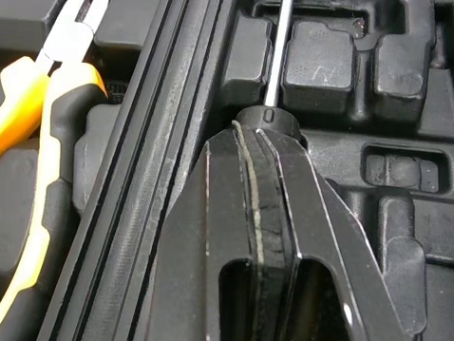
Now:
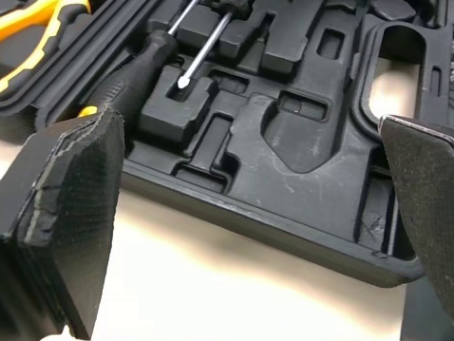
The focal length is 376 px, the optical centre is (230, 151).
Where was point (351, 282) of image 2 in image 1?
out of view
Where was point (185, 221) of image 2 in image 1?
out of view
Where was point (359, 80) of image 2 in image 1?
out of view
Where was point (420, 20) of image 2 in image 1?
out of view
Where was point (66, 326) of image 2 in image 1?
on the gripper
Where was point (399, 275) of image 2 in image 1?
out of view
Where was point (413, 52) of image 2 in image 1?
out of view
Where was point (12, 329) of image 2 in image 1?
on the gripper
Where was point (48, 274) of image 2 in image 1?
on the gripper
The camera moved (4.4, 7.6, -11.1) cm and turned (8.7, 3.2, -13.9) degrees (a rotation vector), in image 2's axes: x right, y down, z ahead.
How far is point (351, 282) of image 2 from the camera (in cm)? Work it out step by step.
In image 1: out of view, so can't triangulate
Depth ≈ 17.3 cm
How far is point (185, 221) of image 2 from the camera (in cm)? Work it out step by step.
In image 1: out of view, so can't triangulate
Depth ≈ 18.9 cm
